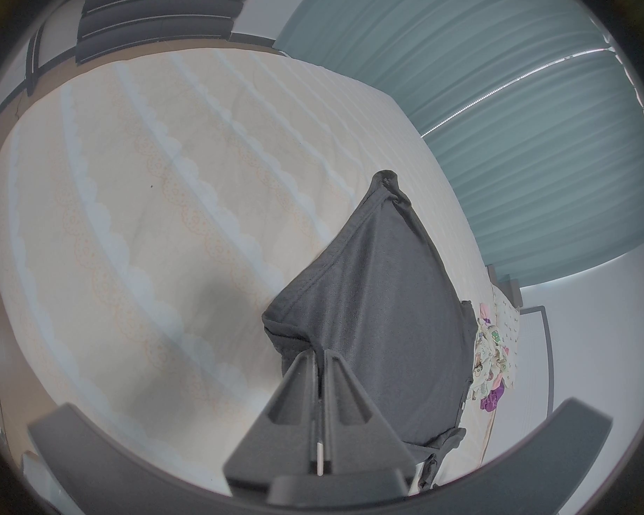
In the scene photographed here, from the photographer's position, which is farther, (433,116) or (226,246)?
(433,116)

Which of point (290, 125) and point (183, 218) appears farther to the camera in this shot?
point (290, 125)

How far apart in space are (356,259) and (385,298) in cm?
6.2

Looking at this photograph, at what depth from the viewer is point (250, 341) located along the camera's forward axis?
11.7 centimetres

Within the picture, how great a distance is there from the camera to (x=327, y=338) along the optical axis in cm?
14.5

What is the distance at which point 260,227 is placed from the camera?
5.77 inches

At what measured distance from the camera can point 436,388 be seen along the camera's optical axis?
23.9 centimetres

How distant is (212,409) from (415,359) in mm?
248

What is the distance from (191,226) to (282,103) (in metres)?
0.241

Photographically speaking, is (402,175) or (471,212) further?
(471,212)

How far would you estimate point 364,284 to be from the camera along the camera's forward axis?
0.190 metres

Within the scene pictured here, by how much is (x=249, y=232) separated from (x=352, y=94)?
1.811ft

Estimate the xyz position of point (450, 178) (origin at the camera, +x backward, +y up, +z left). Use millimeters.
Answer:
(-1193, 630, -1014)

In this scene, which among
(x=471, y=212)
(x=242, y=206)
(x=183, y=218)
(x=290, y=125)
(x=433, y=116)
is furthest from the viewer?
(x=471, y=212)

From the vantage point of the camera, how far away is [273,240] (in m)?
0.151

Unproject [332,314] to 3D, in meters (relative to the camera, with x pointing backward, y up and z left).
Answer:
(-0.157, -0.051, -0.009)

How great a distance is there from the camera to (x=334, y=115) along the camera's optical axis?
0.298 m

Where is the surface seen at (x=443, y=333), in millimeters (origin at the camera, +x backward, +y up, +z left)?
(-292, -145, -234)

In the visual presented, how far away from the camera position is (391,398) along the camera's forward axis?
0.563 feet

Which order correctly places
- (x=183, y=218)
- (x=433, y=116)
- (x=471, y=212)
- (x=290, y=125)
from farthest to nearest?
(x=471, y=212) > (x=433, y=116) > (x=290, y=125) > (x=183, y=218)

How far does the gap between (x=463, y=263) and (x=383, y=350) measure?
22.49 inches

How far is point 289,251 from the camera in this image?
158 millimetres

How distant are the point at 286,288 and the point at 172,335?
90mm
